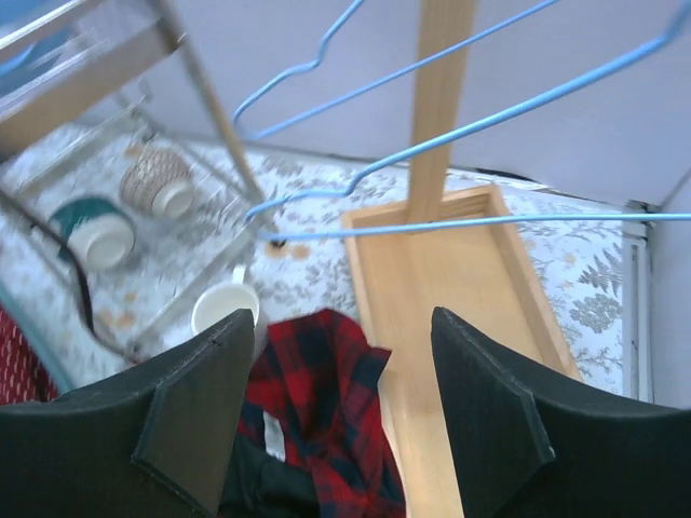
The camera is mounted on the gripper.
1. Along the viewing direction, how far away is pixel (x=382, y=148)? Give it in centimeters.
I'd estimate 74.0 centimeters.
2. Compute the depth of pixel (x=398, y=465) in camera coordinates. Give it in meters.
Looks like 0.460 meters.
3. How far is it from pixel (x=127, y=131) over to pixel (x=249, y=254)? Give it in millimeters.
Approximately 379 millimeters.
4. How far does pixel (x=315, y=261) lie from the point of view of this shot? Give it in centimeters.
Looks like 65.2 centimeters.
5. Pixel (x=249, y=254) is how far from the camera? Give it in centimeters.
Roughly 67.1 centimeters.
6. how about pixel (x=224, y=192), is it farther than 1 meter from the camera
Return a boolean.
False
